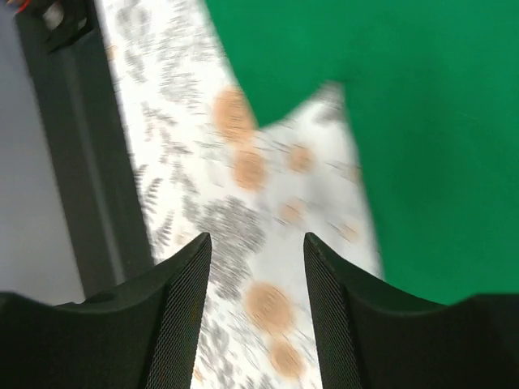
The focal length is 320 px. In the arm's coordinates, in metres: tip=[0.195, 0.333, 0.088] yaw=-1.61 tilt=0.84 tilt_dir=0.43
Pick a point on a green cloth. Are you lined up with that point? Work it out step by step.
Green cloth: at (427, 69)
Where the gripper would land if it went straight down: (308, 211)
Offset right in the picture ≈ 0.067 m
Offset up in the picture ≈ 0.086 m
Picture right, in the arm's axes = (cos(yaw), sin(yaw)) = (cos(-1.61), sin(-1.61)) = (-0.039, -0.999)
Picture up, in the arm's axes = (-sin(yaw), cos(yaw)) = (0.999, -0.039)
Move = offset right * picture right + offset up * picture up = 0.067 * (-0.039, -0.999) + 0.086 * (0.999, -0.039) = (0.083, -0.070) m
Goal = tip + move = (0.195, 0.333) + (0.083, -0.070) = (0.278, 0.263) m
Distance to move = sqrt(0.083^2 + (-0.070)^2) = 0.109 m
Lined up (within 0.02 m)? 0.109 >= 0.02, so no
